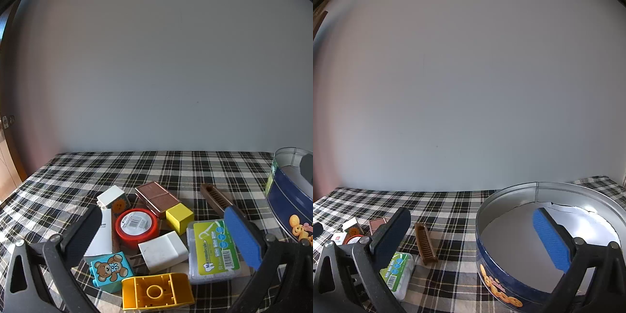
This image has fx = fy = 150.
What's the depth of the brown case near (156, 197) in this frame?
Approximately 0.219 m.

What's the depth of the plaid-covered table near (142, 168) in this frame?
Approximately 0.343 m.

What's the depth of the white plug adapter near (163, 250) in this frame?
Approximately 0.135 m.

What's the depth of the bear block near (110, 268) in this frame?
Approximately 0.107 m.

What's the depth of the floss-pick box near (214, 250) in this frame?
Approximately 0.120 m.

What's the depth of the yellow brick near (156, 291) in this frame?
Approximately 0.085 m.

